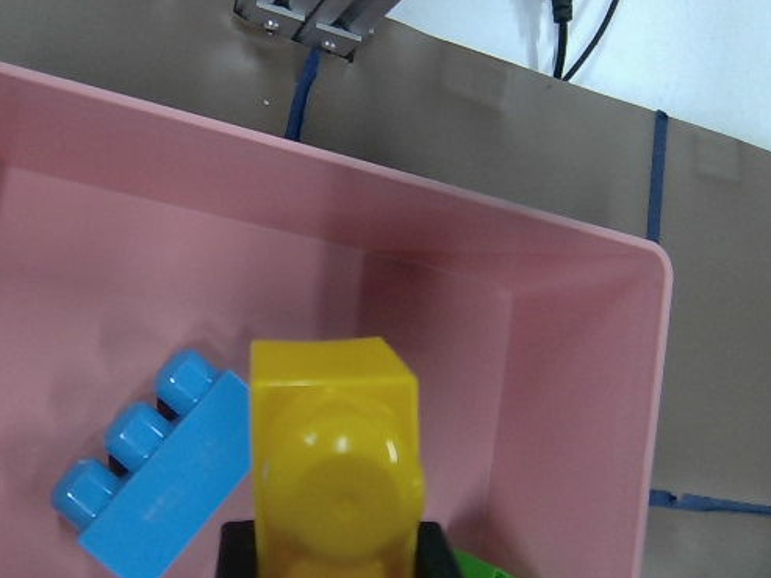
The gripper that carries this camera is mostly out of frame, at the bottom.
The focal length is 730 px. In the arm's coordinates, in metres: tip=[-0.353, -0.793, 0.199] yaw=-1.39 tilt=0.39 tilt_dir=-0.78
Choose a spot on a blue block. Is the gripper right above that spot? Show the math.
Blue block: pixel (186, 463)
Where the gripper would land: (338, 558)
Error right in the picture: about -0.003 m
Error up in the picture: about 0.004 m
Picture right, in the arm's axes = (cos(yaw), sin(yaw)) = (cos(-1.39), sin(-1.39)) = (0.180, -0.984)
Picture up, in the arm's axes = (-sin(yaw), cos(yaw)) = (0.984, 0.180)
Move = error right * picture right + error up * picture up = -0.003 * (0.180, -0.984) + 0.004 * (0.984, 0.180) = (0.003, 0.004) m
Goal = tip + move = (-0.353, -0.793) + (0.003, 0.004) = (-0.350, -0.789) m
Distance to move = sqrt(0.003^2 + 0.004^2) = 0.005 m
Lined up (within 0.02 m)? 0.005 < 0.02, so yes
